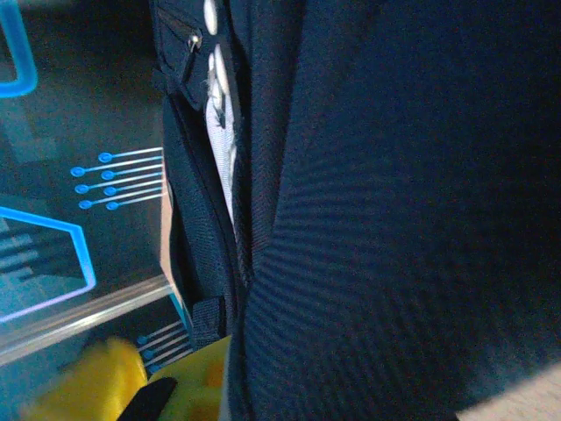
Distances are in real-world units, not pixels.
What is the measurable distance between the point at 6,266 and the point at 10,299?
0.343 ft

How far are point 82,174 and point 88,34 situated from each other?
207 mm

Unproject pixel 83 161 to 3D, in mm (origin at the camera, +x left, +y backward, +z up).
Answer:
(281, -483, 74)

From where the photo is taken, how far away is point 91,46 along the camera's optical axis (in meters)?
0.377

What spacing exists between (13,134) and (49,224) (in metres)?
0.176

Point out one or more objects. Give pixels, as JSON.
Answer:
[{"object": "bag", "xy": [394, 219]}]

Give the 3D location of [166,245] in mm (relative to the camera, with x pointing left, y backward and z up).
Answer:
(238, -710, -64)

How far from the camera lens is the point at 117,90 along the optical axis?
0.432 metres

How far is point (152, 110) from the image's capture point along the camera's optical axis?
0.481m

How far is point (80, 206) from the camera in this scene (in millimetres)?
541

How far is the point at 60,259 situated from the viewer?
60.7 centimetres

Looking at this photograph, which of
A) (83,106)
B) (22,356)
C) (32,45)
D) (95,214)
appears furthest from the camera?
(22,356)

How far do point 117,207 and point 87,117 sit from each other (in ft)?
0.625

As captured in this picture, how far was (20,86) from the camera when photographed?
370mm

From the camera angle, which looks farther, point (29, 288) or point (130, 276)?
point (130, 276)

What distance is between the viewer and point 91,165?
495 millimetres

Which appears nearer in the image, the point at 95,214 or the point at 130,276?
the point at 95,214

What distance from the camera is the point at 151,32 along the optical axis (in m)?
0.400
